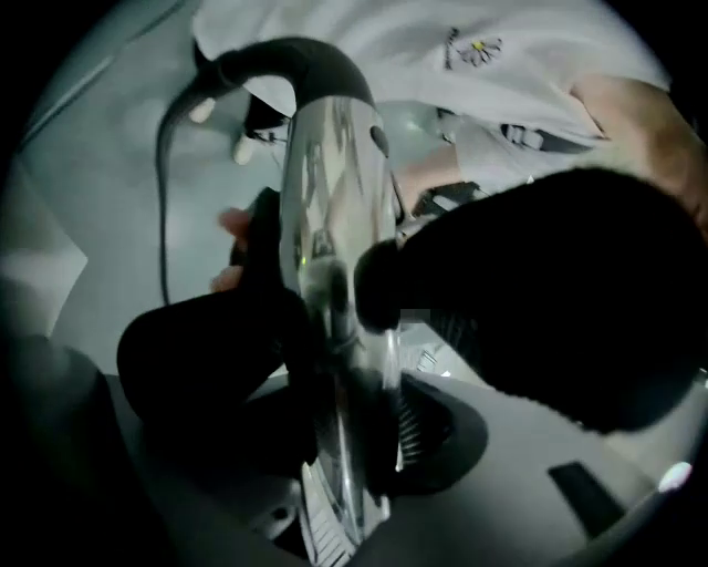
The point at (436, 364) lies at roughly 6.44 meters from the camera.
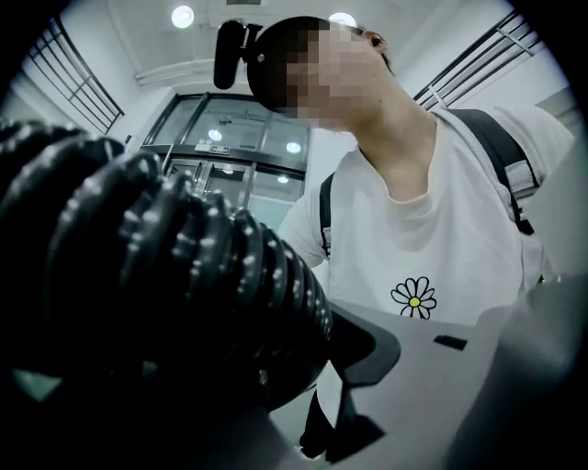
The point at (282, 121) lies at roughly 2.49 meters from the camera.
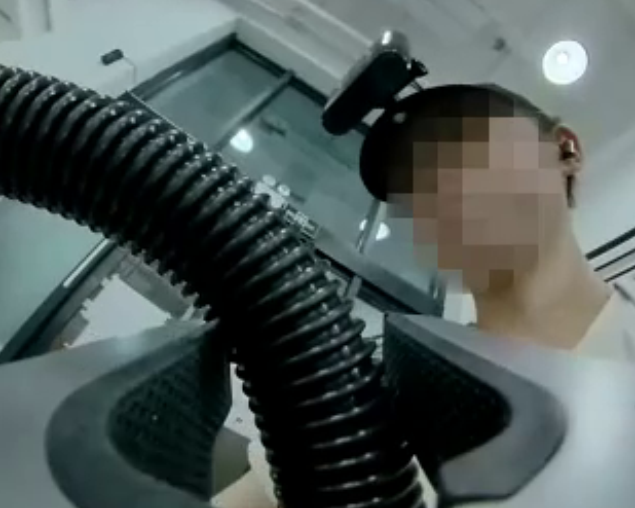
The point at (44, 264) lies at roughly 1.69 meters from the camera.
